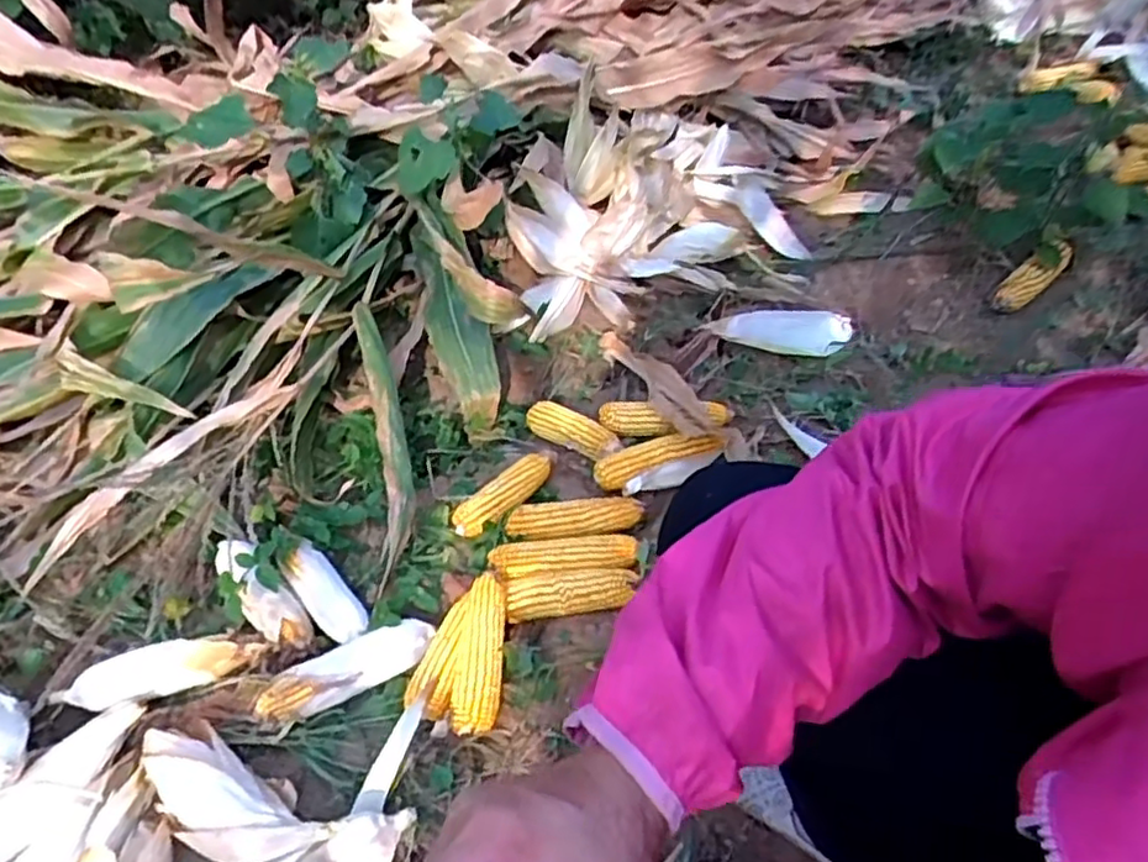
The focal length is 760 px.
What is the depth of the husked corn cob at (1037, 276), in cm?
120.3
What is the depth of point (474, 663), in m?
0.818
